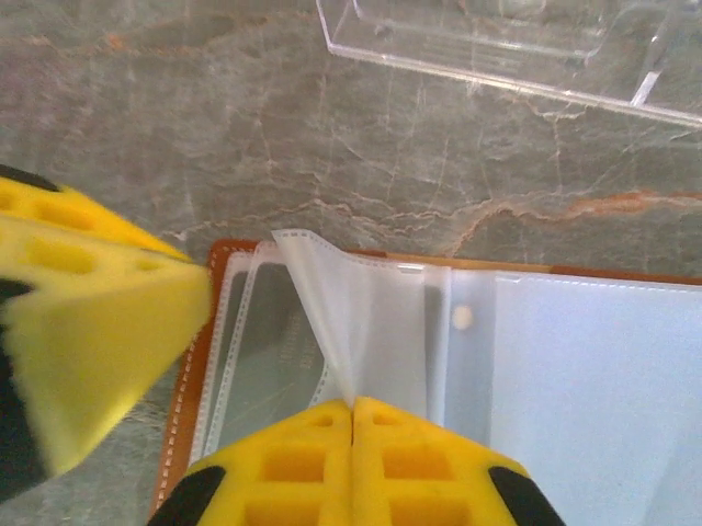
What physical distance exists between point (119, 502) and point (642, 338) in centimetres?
15.4

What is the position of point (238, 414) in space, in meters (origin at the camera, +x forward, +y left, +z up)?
(0.126, 0.035, -0.046)

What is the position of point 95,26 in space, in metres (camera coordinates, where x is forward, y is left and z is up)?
(0.183, 0.112, 0.100)

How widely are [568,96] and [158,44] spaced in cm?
15.5

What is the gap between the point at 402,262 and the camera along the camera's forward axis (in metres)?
0.12

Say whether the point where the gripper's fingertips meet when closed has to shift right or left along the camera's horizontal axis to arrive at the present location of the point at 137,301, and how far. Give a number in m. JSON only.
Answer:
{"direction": "left", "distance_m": 0.038}

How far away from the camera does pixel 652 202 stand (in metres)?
0.11

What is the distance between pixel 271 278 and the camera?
13.3 centimetres

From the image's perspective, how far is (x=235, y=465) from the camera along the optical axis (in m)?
0.06

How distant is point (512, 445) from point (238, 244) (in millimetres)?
98

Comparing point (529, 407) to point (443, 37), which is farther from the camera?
point (443, 37)

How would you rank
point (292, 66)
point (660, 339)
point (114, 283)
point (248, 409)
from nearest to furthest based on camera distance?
point (114, 283)
point (660, 339)
point (248, 409)
point (292, 66)

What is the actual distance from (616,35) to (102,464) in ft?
0.67

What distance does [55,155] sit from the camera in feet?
0.56

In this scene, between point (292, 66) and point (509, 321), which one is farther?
point (292, 66)

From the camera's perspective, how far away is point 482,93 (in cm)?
13.3

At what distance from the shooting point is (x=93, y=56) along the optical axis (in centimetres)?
17.9

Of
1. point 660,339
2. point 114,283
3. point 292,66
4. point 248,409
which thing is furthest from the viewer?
point 292,66

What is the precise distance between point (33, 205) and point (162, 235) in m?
0.07

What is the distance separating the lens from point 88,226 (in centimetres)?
9.0

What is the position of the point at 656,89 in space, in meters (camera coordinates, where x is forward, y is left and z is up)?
(0.120, -0.085, 0.048)

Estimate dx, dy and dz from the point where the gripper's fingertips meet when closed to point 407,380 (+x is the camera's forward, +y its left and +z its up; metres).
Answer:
(0.018, -0.013, 0.004)

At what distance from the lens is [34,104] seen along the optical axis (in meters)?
0.18

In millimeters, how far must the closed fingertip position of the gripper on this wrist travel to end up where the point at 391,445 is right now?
24

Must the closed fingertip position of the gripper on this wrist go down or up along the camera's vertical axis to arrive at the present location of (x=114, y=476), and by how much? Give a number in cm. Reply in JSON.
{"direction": "down", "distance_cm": 3.2}

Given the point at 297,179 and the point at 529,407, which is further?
the point at 297,179

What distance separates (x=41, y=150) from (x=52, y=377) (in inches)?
5.97
